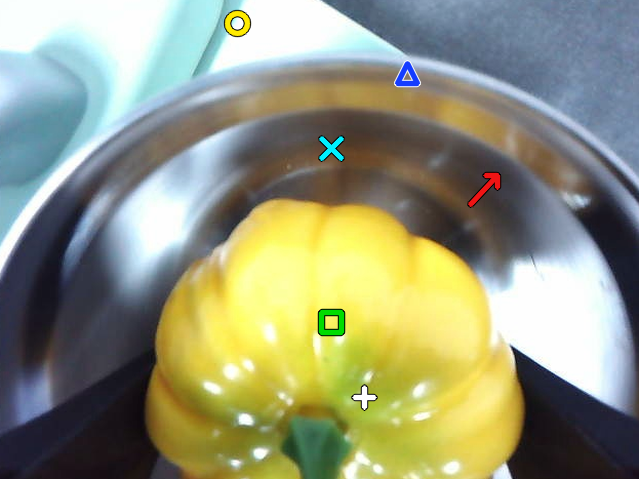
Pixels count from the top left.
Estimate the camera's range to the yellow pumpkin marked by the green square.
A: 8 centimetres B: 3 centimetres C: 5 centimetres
A
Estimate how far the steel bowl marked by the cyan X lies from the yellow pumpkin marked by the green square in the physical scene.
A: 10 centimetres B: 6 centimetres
A
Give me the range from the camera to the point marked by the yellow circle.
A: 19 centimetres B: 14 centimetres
A
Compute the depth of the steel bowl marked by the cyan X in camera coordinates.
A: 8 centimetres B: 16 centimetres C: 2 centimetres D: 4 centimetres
B
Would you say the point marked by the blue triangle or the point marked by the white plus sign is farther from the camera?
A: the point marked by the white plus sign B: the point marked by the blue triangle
B
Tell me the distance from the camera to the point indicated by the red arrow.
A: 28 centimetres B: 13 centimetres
B
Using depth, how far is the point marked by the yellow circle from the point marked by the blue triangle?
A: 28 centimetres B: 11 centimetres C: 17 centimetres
B
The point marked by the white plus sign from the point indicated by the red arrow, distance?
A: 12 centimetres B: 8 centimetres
B
